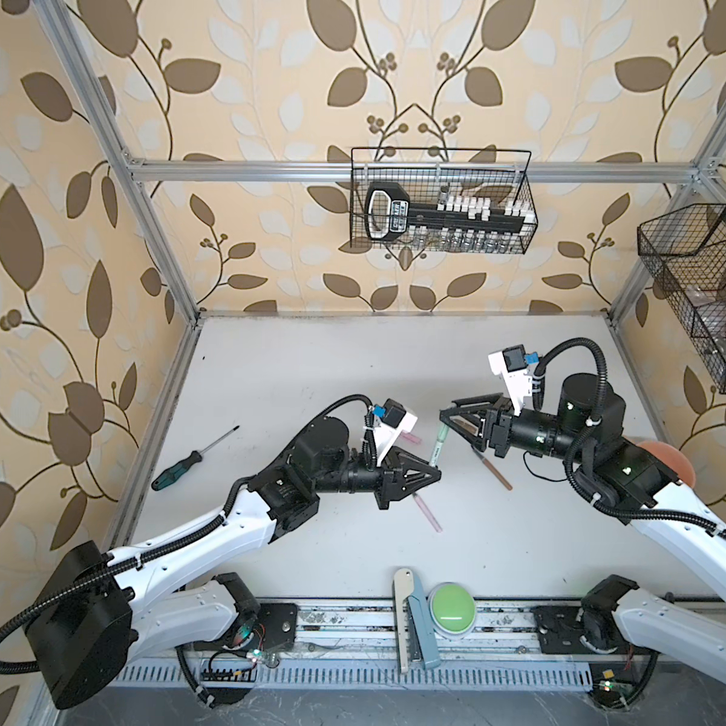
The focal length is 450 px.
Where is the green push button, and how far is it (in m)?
(452, 607), 0.750 m
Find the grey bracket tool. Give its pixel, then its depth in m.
(409, 599), 0.751 m
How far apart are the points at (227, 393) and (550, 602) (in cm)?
80.5
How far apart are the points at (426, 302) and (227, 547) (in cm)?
87.5
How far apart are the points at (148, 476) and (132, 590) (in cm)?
58.4
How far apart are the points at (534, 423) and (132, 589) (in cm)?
49.5
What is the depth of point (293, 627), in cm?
75.1
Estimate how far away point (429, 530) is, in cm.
86.5
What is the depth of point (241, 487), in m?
0.573
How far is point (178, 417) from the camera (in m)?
1.036
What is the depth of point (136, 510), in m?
0.909
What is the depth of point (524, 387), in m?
0.603
